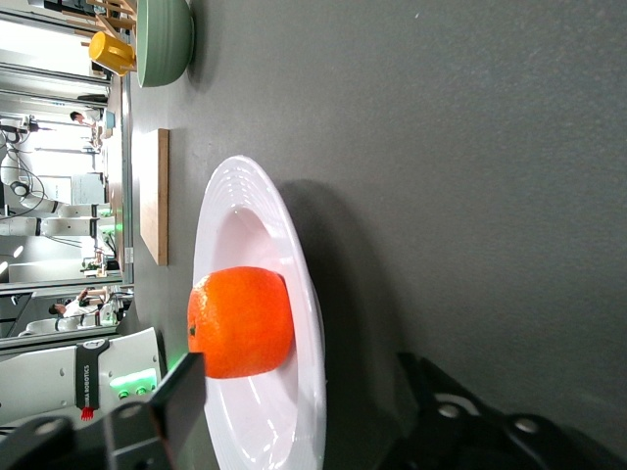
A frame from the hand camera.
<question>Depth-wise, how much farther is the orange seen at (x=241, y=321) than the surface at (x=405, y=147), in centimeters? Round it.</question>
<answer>5 cm</answer>
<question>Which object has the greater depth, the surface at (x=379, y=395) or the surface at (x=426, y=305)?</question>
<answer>the surface at (x=379, y=395)</answer>
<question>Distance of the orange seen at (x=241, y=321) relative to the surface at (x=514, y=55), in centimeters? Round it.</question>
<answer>17 cm</answer>
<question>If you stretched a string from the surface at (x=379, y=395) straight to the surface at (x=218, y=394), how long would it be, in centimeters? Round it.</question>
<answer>16 cm</answer>
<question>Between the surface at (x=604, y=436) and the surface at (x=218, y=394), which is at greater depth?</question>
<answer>the surface at (x=218, y=394)</answer>
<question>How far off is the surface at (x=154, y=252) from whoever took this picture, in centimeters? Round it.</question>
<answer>71 cm</answer>
